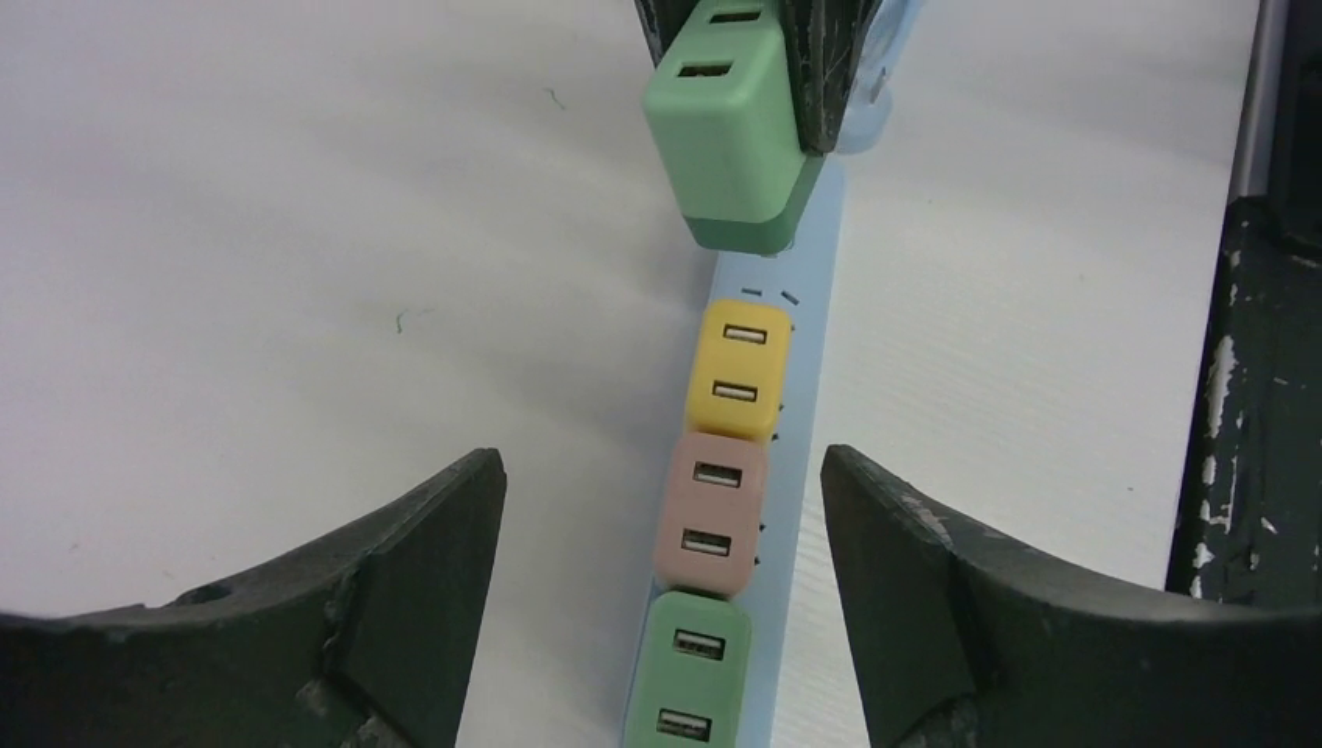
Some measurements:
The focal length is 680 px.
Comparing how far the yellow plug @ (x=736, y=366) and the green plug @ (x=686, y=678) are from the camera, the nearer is the green plug.
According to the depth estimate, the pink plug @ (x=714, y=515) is seventeen centimetres from the camera.
